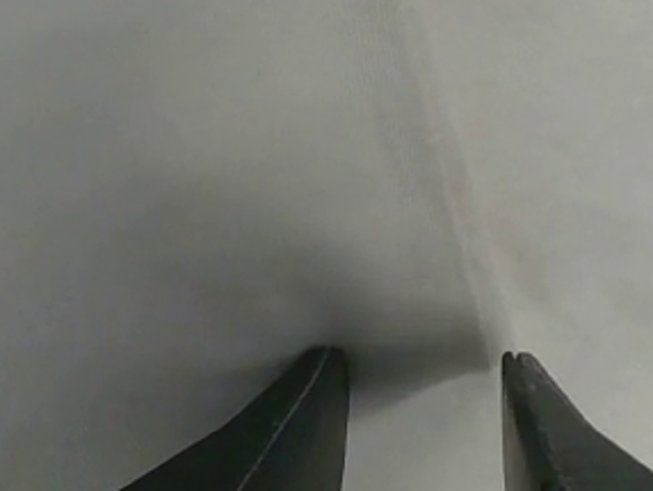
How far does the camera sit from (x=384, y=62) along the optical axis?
133 millimetres

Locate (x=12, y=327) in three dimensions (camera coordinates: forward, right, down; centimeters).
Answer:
(13.1, -4.3, 1.1)

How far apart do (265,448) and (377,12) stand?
6.5 centimetres

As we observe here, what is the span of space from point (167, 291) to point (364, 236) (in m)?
0.03

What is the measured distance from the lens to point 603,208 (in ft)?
0.52

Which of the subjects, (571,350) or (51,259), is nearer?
(51,259)

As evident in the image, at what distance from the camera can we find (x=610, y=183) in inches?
6.15

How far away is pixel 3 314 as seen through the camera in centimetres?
13.0

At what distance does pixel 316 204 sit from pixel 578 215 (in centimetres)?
5.1

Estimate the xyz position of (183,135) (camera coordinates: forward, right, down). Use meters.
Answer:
(0.127, -0.019, -0.015)

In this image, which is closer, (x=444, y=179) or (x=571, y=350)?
(x=444, y=179)

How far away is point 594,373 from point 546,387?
0.06 m

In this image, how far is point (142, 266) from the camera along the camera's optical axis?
133mm

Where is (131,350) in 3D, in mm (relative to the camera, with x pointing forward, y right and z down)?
(139, -28, 16)

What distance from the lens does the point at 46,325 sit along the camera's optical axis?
133mm

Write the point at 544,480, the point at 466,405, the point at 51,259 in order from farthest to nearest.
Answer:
the point at 466,405 → the point at 51,259 → the point at 544,480

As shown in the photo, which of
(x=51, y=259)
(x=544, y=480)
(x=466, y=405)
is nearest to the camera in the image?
(x=544, y=480)

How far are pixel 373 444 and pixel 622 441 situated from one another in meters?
0.06

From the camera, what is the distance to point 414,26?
13.2cm

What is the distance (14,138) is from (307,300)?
0.162ft

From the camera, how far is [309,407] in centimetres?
11.7

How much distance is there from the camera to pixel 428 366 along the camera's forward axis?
159 millimetres
